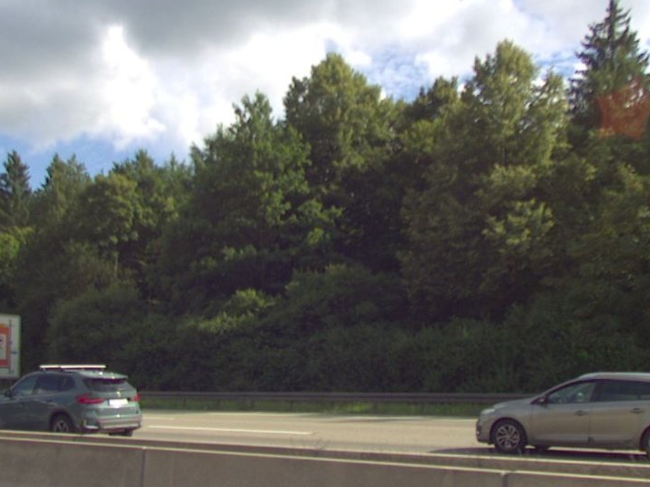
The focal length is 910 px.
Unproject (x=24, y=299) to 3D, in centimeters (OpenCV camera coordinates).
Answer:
(-2392, 417, 7053)

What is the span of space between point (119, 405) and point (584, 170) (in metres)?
28.9

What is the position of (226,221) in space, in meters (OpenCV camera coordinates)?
(-6.35, -1.36, 58.31)

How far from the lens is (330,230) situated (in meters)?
51.7

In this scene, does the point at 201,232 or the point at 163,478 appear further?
the point at 201,232

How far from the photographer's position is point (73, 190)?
71.4 meters

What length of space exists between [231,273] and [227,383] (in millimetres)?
8106

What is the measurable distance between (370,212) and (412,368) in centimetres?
2112

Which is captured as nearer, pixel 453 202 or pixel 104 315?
pixel 453 202

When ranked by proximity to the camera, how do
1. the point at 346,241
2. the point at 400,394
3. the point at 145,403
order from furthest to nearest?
the point at 346,241 > the point at 400,394 > the point at 145,403

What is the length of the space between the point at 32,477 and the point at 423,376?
30.6 m

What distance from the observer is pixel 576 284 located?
35.9 meters

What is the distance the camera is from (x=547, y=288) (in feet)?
135

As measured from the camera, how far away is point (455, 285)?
135 feet

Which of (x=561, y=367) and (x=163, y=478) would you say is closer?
(x=163, y=478)

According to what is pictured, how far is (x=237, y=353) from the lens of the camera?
44.1 metres

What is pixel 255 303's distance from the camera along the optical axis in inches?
1810

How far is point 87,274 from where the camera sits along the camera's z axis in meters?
63.8

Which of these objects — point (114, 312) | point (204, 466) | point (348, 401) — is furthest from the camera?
point (114, 312)

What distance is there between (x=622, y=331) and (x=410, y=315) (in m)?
17.4

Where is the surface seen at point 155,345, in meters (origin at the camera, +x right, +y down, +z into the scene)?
(-9.23, 5.37, 48.72)

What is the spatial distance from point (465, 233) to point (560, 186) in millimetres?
4937

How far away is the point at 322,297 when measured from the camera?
4298 cm
